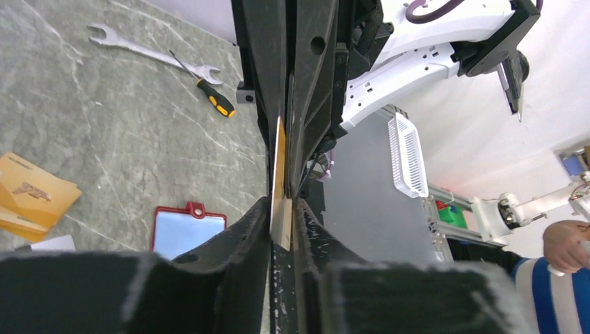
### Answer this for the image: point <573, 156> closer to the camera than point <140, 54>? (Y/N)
N.

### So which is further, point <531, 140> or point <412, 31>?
Point <531, 140>.

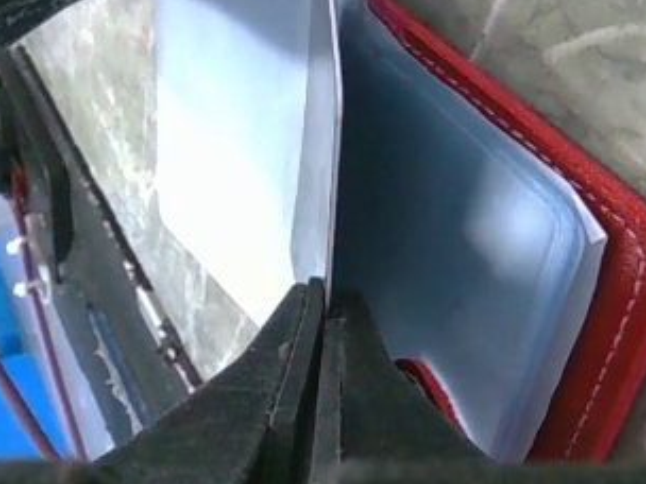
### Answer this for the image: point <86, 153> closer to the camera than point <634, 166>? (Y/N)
N.

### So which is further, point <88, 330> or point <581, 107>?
Point <88, 330>.

